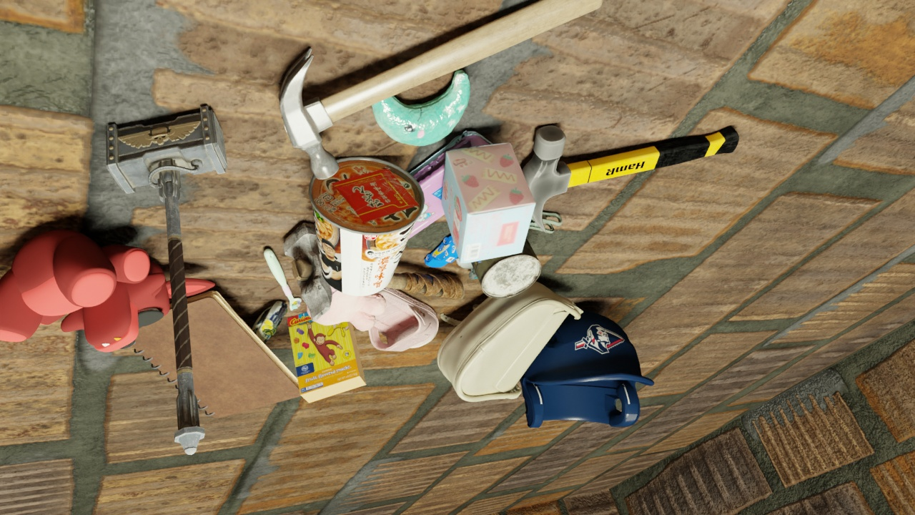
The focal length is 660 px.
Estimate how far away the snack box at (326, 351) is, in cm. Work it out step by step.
Edges: (305, 311), (325, 398)
Actual span ≈ 13.3 cm
Apparent span = √((325 - 305)² + (398 - 311)²) = 89 px
Distance = focal length · actual span / apparent span = 660 · 13.3 / 89 = 98.6 cm
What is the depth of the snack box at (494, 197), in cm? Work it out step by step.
Edges: (489, 144), (489, 259)
Actual span ≈ 13.0 cm
Apparent span = 259 - 144 = 115 px
Distance = focal length · actual span / apparent span = 660 · 13.0 / 115 = 74.6 cm
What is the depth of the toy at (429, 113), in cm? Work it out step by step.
Edges: (377, 123), (470, 86)
Actual span ≈ 10.5 cm
Apparent span = √((470 - 377)² + (123 - 86)²) = 100 px
Distance = focal length · actual span / apparent span = 660 · 10.5 / 100 = 69.3 cm
